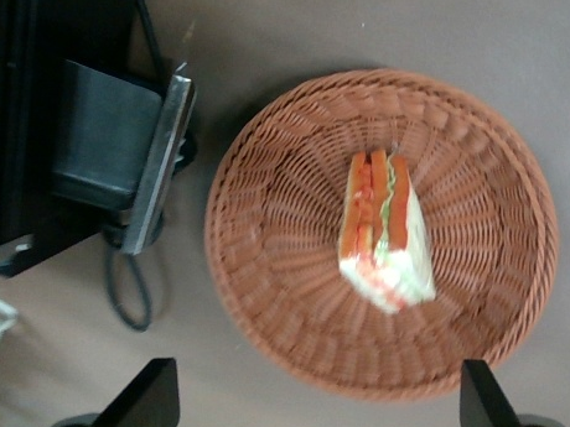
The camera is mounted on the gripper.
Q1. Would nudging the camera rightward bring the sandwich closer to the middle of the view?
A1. yes

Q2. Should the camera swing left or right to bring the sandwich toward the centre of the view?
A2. right

